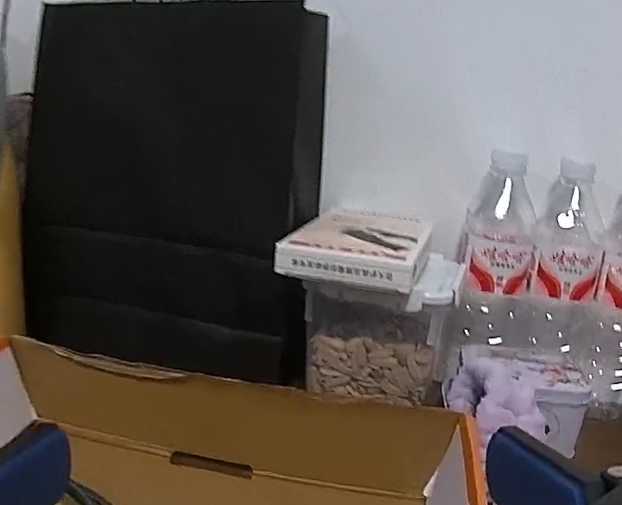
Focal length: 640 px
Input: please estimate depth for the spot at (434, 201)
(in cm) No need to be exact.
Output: 57
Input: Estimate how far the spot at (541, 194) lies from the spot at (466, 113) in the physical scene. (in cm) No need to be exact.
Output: 10
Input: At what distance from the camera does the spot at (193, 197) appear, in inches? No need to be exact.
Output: 20
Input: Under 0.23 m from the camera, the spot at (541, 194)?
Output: No
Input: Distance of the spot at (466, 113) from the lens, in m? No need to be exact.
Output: 0.55
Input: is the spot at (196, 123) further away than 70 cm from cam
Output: No
